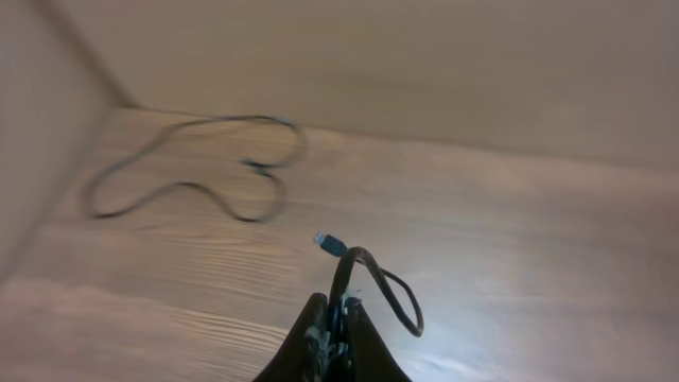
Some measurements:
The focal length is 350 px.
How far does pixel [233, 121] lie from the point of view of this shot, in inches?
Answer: 28.0 inches
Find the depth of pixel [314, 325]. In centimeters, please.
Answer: 7.4 centimeters
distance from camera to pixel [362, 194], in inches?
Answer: 24.1 inches
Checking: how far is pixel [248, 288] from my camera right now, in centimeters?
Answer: 54.1 centimeters
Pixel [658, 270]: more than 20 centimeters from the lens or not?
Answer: yes
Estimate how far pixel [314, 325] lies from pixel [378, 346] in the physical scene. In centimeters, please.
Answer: 1.5 centimeters
